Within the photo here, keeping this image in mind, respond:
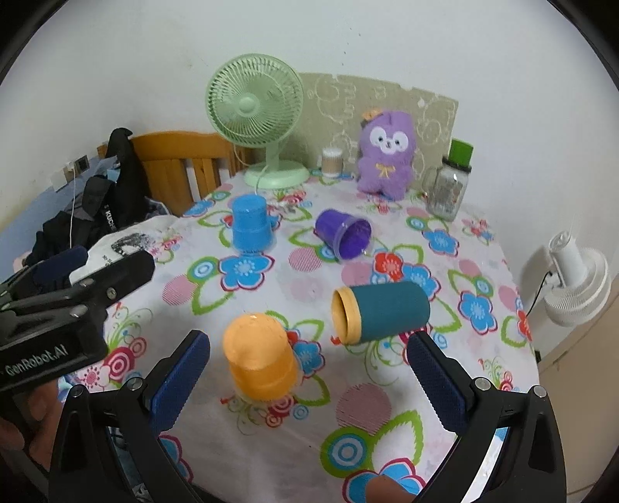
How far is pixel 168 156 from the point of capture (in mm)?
722

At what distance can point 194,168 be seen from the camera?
0.74 meters

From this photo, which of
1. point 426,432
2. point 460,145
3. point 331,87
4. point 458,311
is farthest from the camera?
point 331,87

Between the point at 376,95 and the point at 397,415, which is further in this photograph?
the point at 376,95

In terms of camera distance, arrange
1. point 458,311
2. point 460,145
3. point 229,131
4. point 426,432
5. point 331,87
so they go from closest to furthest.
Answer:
point 426,432 → point 458,311 → point 460,145 → point 229,131 → point 331,87

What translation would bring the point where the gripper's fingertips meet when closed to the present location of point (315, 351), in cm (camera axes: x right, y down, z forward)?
(0.8, 6.3, 13.0)

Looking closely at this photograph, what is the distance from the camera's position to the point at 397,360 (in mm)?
251

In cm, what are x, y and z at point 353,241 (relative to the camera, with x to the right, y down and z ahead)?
(7.5, -3.8, 39.1)

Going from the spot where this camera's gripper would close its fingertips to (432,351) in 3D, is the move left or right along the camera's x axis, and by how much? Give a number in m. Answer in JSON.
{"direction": "right", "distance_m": 0.052}

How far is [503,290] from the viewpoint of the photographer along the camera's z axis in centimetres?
33.0

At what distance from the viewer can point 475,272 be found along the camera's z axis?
0.36 meters

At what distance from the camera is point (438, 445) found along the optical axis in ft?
0.55

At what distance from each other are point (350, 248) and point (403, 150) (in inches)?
11.74

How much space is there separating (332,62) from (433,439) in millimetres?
750

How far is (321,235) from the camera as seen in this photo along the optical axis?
0.39 m

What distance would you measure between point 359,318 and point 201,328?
19.3 cm

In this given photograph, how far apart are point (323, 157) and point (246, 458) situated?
2.106ft

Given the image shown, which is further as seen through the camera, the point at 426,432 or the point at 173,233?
the point at 173,233

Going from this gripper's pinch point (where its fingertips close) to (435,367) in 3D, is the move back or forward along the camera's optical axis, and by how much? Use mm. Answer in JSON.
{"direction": "back", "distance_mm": 51}

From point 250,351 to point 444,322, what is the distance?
26.1 cm

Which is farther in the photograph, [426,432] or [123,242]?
[123,242]

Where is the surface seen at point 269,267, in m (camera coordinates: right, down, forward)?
(-0.058, 0.004, 0.358)

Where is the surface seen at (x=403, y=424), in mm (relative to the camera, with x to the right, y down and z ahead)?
(99, 166, 192)

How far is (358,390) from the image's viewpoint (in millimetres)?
224

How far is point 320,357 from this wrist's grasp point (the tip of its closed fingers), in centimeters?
14.3

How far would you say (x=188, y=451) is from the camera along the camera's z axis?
0.530ft

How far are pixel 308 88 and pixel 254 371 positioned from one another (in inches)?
25.56
